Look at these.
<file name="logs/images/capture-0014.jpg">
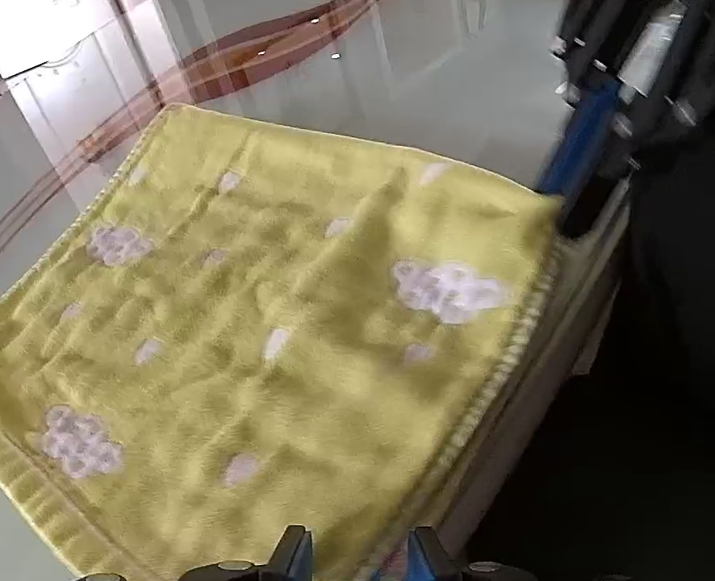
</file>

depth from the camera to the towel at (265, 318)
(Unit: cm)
Roughly 22.6 cm
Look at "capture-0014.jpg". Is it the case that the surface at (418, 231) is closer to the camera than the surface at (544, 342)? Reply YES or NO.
NO
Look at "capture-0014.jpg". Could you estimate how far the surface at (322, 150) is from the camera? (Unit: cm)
Roughly 28.3 cm
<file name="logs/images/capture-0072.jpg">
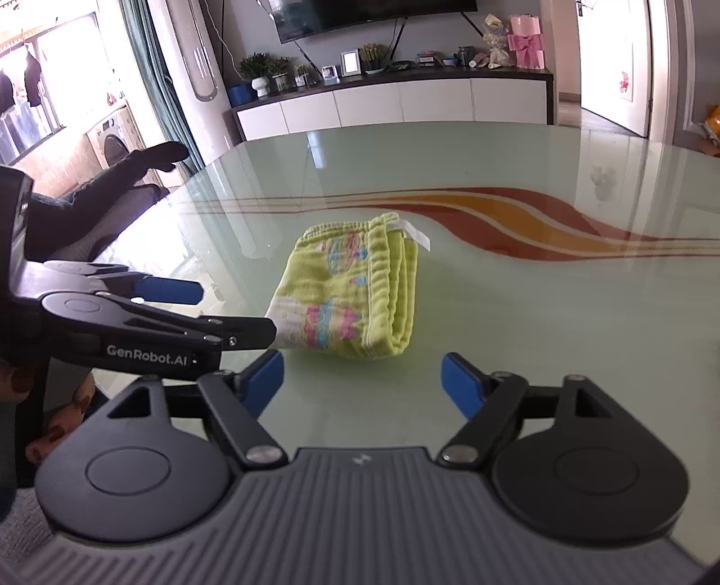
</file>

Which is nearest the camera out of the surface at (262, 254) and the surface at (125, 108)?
The surface at (262, 254)
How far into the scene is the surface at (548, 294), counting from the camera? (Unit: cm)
Roughly 23.2 cm
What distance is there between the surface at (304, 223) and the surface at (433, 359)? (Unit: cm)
Roughly 24.1 cm
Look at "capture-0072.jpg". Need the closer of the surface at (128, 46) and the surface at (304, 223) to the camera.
The surface at (304, 223)
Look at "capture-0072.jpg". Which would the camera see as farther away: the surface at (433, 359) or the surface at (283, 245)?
The surface at (283, 245)
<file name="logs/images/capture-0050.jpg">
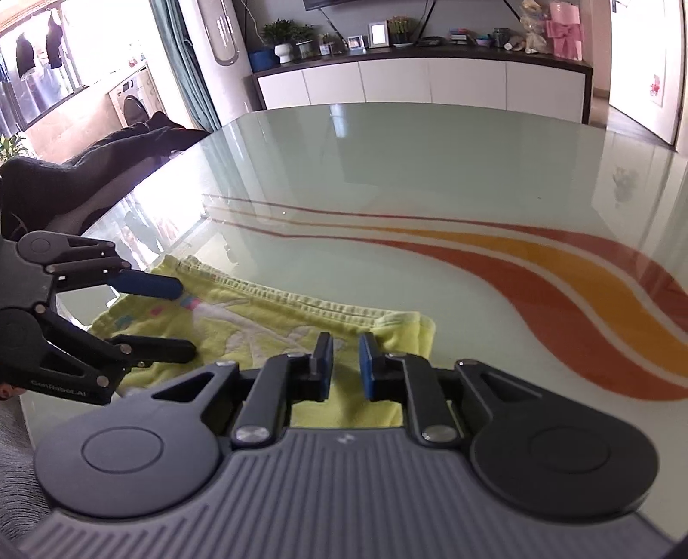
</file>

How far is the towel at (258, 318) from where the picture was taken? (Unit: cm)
Roughly 17.8 cm
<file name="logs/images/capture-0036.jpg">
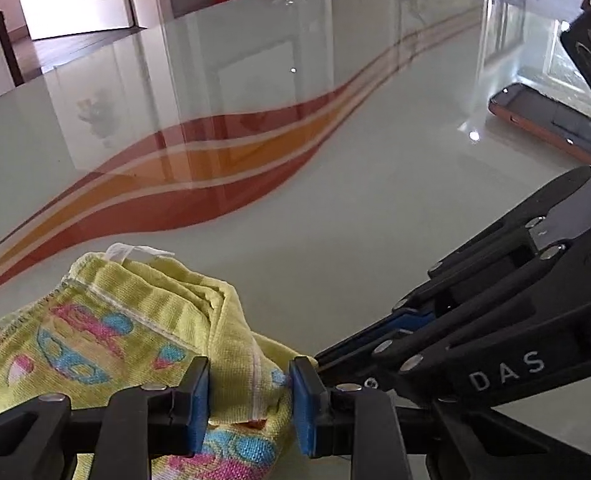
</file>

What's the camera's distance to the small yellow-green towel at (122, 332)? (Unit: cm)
Roughly 15.8 cm
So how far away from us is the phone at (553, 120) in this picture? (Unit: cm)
Roughly 32.8 cm
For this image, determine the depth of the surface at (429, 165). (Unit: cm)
Roughly 29.3 cm
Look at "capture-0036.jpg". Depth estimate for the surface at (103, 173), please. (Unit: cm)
Roughly 30.2 cm
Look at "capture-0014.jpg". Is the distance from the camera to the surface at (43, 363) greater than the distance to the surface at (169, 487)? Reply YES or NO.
YES
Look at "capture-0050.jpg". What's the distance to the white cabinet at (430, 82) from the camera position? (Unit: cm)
Roughly 125.7 cm
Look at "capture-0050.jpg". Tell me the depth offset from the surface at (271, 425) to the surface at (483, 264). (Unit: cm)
Roughly 13.7 cm
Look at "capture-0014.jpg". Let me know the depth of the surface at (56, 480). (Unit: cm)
Roughly 19.5 cm
